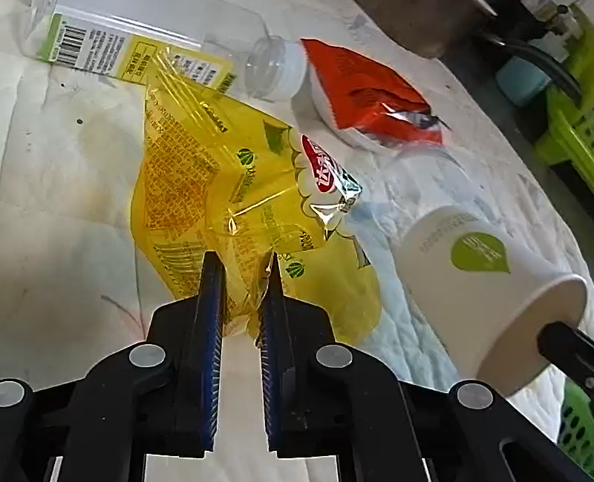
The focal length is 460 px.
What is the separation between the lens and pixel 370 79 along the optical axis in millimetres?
290

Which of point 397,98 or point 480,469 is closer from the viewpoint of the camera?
point 480,469

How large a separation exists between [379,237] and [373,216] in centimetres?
1.5

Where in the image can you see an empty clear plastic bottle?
(134,28)

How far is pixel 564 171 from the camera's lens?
23.69 inches

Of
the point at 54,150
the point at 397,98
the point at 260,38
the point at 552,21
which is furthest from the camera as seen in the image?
the point at 552,21

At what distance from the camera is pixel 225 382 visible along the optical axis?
187 millimetres

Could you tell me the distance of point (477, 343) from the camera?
164 millimetres

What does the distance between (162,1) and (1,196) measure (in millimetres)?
135

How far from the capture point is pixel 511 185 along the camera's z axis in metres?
0.427

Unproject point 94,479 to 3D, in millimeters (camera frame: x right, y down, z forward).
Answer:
(-25, 33, 51)

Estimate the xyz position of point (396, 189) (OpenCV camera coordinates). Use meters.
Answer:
(0.071, -0.035, 0.317)

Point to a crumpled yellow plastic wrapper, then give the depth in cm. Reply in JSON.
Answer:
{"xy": [229, 183], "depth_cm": 12.8}

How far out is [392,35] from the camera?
44.9 centimetres

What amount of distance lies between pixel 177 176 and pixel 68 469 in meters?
0.097

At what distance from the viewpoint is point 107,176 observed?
7.77 inches

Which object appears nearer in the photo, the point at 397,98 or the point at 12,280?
the point at 12,280

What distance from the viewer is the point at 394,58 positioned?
42.7cm

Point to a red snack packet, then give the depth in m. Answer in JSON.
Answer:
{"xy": [367, 101], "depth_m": 0.279}

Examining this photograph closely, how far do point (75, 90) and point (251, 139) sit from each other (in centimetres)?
13.2
